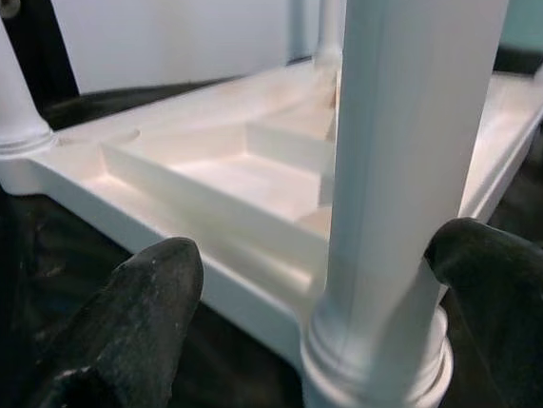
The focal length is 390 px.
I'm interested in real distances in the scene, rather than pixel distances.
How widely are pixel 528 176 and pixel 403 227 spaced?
0.299 m

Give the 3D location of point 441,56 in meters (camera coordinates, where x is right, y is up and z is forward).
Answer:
(0.036, 0.031, 0.079)

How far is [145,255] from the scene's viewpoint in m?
0.084

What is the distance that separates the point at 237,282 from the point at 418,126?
0.340 feet

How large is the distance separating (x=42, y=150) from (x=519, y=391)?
1.148ft

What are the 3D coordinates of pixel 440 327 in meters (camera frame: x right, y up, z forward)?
(0.052, -0.038, 0.118)

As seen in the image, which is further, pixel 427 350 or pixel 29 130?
pixel 29 130

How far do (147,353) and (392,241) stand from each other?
0.203ft

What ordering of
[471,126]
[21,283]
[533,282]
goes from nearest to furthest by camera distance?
[533,282] < [471,126] < [21,283]

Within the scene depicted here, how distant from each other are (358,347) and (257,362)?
65mm

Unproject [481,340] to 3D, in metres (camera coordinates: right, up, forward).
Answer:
(0.044, -0.028, 0.079)

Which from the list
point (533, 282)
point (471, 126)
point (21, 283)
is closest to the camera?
point (533, 282)

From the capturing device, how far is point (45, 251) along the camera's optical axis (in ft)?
0.855

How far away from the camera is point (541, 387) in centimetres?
6.2

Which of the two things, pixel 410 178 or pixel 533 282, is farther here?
pixel 410 178

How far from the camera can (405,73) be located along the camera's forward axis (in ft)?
0.270

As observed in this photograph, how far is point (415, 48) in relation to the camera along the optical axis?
79mm

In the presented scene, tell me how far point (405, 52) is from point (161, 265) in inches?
2.67

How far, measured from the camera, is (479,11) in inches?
3.01

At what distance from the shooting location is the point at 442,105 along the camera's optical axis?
0.277ft

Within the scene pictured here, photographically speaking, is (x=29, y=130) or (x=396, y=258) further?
(x=29, y=130)

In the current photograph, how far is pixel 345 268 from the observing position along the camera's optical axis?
10.9 cm

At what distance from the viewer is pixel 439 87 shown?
0.271ft
